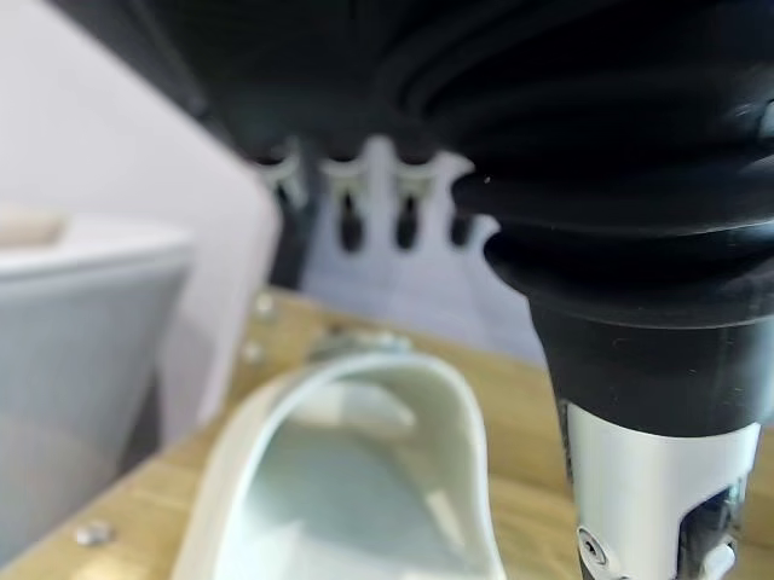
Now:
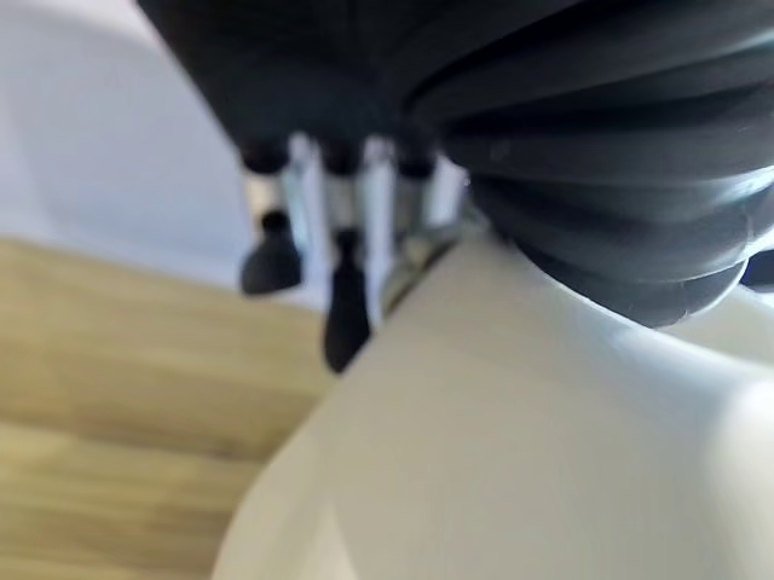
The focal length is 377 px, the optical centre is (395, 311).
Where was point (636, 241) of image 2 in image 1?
out of view
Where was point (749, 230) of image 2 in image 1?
out of view
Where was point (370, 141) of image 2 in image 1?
on the gripper
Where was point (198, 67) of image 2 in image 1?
on the gripper
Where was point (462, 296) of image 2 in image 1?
out of view
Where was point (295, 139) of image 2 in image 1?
on the gripper
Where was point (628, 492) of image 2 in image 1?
out of view
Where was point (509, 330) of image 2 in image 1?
out of view
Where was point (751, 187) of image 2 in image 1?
out of view
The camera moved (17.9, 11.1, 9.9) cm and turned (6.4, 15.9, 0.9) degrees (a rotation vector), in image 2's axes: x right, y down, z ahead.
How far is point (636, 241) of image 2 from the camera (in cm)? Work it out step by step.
Same point in image 1: out of view, so can't triangulate
Estimated depth: about 6.9 cm
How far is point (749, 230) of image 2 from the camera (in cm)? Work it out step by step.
Same point in image 1: out of view, so can't triangulate
Estimated depth: about 6.5 cm
